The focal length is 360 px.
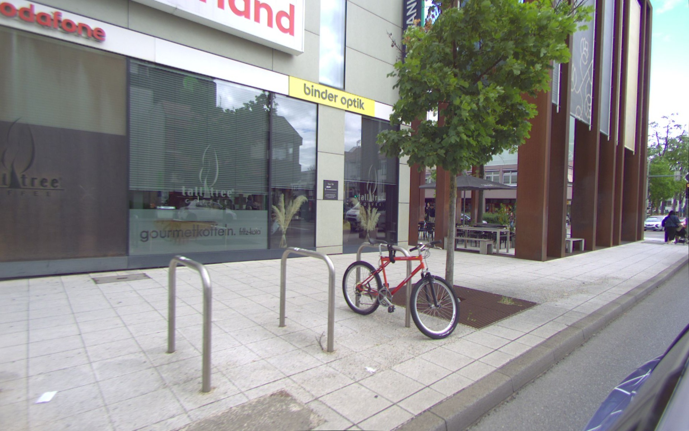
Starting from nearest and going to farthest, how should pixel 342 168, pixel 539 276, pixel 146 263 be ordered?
pixel 146 263 → pixel 539 276 → pixel 342 168

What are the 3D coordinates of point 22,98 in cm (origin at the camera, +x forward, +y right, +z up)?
(574, -512, 176)

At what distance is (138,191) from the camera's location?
22.4ft

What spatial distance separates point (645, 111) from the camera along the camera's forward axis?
18895 millimetres

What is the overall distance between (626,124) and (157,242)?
1946cm

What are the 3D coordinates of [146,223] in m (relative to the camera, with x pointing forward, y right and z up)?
(6.93, -3.76, -0.23)

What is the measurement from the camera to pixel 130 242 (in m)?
6.72

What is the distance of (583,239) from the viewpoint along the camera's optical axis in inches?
523

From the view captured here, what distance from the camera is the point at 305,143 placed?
934 centimetres

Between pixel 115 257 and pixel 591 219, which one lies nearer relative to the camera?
pixel 115 257

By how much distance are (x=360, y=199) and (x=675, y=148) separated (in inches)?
2507

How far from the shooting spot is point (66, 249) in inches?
241

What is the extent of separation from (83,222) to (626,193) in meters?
20.4

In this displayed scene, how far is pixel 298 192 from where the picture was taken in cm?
944

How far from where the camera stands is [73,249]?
6198mm

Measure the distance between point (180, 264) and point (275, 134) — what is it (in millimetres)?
3615

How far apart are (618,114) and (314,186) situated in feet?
46.1

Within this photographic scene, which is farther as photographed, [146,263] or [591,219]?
[591,219]

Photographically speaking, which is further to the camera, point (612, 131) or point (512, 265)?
point (612, 131)

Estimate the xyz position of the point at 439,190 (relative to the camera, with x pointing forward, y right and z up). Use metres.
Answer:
(12.47, 3.48, 0.72)

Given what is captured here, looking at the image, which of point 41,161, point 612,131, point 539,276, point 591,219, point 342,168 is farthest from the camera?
point 612,131

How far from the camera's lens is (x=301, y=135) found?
363 inches

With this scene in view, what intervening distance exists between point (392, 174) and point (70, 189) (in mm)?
8317
